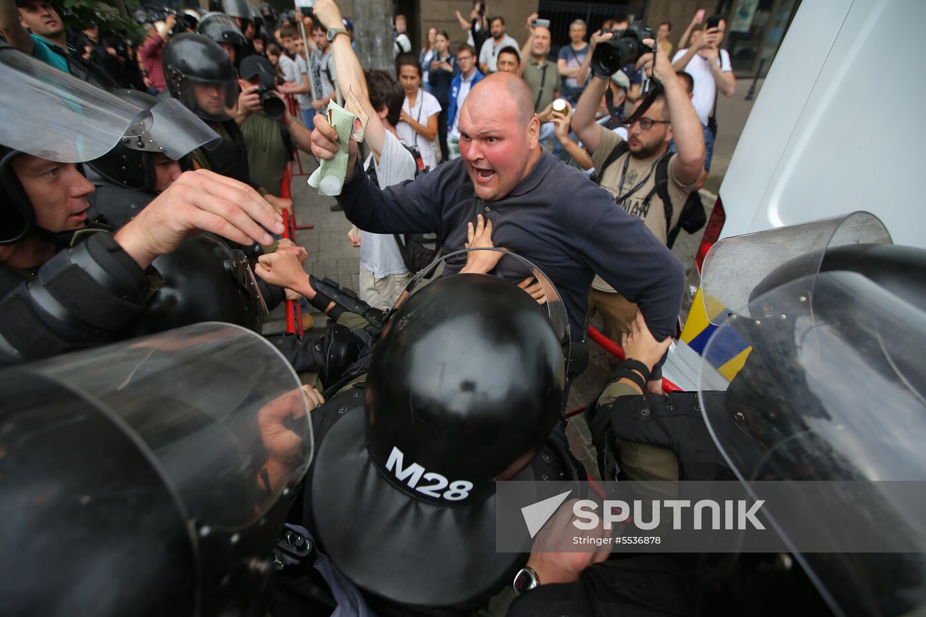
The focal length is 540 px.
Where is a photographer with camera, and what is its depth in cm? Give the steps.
Location: (639, 155)
Endpoints: (620, 338), (645, 30)
Apparent span = √((645 − 620)² + (338 − 30)²) = 309 px
Real span ≈ 86.6 cm
Distance from the camera = focal length × real span / apparent span = 540 × 86.6 / 309 = 151.3 cm
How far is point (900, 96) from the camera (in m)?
0.92
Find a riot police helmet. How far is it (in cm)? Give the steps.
Location: (444, 432)
Endpoints: (378, 594), (503, 280)
Apparent span = √((503 − 378)² + (594 − 280)²) = 338 px
Real span ≈ 41.1 cm
Distance from the camera = focal length × real span / apparent span = 540 × 41.1 / 338 = 65.7 cm
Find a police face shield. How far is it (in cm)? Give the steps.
Location: (775, 254)
Endpoints: (701, 288), (877, 217)
Apparent span = √((877 − 701)² + (288 − 217)²) = 190 px
Real span ≈ 27.7 cm
Distance from the camera = focal length × real span / apparent span = 540 × 27.7 / 190 = 78.7 cm
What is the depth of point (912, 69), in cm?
91.0
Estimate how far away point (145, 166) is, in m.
1.13
